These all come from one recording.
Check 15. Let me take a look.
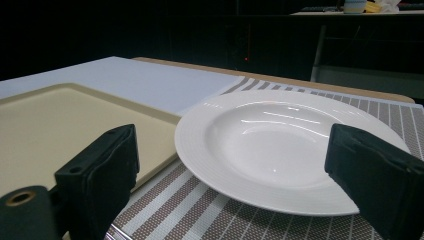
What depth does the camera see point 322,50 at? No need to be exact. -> 1.51 meters
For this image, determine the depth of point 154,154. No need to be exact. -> 0.24 meters
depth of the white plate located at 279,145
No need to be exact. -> 0.24 meters
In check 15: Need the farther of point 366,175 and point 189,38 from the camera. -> point 189,38
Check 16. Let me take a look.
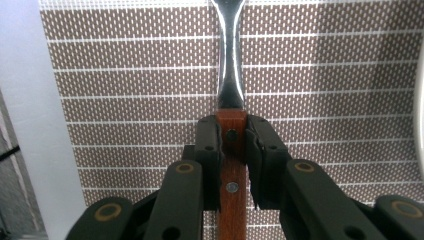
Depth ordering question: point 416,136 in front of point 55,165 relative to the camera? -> yes
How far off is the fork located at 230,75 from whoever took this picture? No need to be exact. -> 0.10 meters
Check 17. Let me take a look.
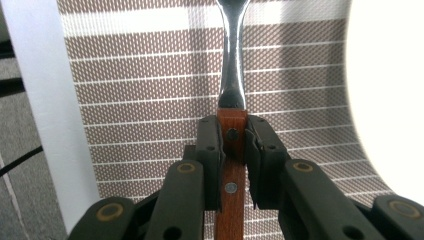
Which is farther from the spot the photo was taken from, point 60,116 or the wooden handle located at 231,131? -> point 60,116
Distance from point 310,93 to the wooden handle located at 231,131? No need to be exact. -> 0.07 meters
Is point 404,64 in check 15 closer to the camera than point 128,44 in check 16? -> no
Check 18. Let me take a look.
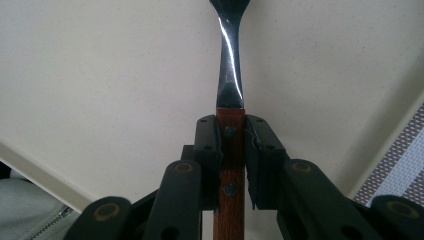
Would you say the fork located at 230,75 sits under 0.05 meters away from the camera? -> no
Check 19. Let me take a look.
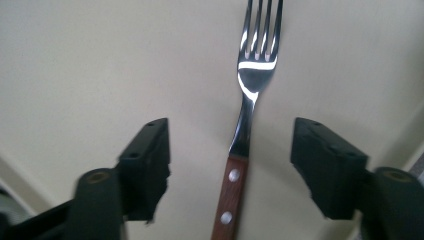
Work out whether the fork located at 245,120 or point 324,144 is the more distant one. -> the fork located at 245,120
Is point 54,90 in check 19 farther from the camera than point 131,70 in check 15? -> no
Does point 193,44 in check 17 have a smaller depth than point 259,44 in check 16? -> no
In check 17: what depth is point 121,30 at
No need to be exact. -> 0.12 meters
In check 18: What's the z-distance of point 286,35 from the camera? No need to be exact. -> 0.12 meters
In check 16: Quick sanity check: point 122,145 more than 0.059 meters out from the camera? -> yes
